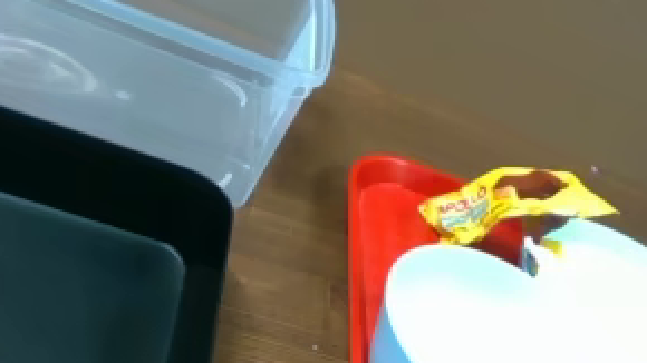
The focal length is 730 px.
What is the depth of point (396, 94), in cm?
62.9
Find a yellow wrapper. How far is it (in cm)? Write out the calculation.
Position in the image: (512, 192)
Edges: (424, 218), (583, 185)
Span in pixels = sqrt((583 - 424)**2 + (218 - 185)**2) = 162 px
Real span ~ 10.1 cm
Distance = focal length * real span / span in pixels = 730 * 10.1 / 162 = 45.5 cm
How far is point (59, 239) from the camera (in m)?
0.32
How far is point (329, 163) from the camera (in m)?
0.49
